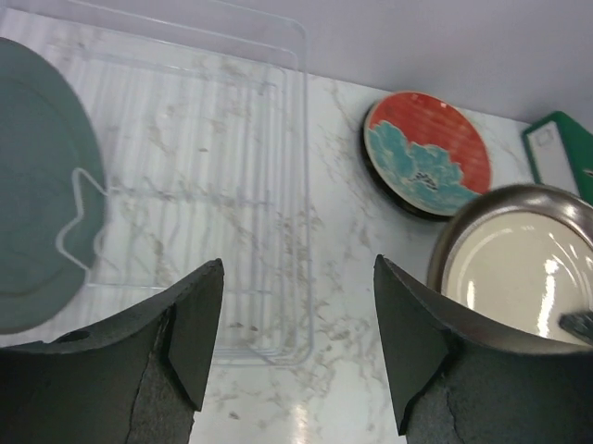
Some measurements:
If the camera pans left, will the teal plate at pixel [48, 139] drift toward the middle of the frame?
yes

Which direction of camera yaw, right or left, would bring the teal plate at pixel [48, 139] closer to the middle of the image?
left

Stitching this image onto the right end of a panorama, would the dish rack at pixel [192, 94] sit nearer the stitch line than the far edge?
yes

